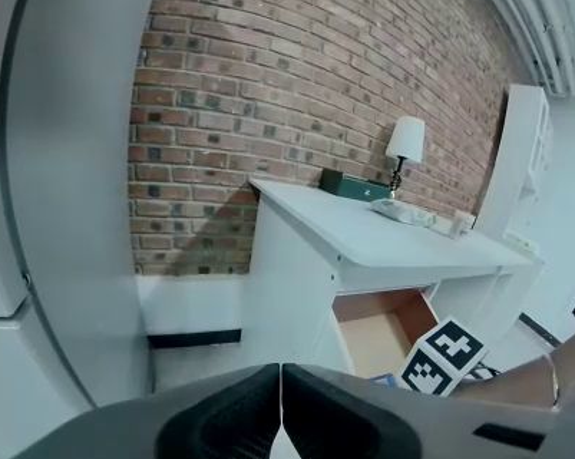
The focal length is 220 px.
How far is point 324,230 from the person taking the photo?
1.074 ft

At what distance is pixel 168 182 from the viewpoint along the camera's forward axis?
698 millimetres

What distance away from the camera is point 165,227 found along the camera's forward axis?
0.74 m

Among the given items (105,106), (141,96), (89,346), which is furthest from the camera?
(141,96)

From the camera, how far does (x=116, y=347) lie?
405 mm

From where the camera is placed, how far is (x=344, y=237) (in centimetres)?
31.4

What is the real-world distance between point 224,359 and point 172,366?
24.6cm

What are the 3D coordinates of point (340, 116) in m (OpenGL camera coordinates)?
(0.218, 0.471, -0.856)

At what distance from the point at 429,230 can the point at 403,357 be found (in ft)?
1.23

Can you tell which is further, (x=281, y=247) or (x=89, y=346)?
(x=281, y=247)

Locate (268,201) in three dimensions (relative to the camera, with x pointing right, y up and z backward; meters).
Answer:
(-0.057, 0.087, -0.665)

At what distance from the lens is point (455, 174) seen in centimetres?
130.2

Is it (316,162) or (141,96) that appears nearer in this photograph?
(141,96)

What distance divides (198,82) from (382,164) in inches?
33.93

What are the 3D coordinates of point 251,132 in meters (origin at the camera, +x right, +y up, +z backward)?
(-0.126, 0.349, -0.752)

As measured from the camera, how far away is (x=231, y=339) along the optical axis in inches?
38.94

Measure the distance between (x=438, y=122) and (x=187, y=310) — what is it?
5.434 feet

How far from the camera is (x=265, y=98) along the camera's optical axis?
0.73 m

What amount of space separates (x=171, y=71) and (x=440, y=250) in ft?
2.95

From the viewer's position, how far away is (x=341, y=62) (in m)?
0.77

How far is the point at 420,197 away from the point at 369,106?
0.67 metres

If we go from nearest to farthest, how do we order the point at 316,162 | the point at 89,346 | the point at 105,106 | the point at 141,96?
the point at 89,346, the point at 105,106, the point at 141,96, the point at 316,162

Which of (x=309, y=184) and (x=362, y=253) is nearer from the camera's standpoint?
(x=362, y=253)
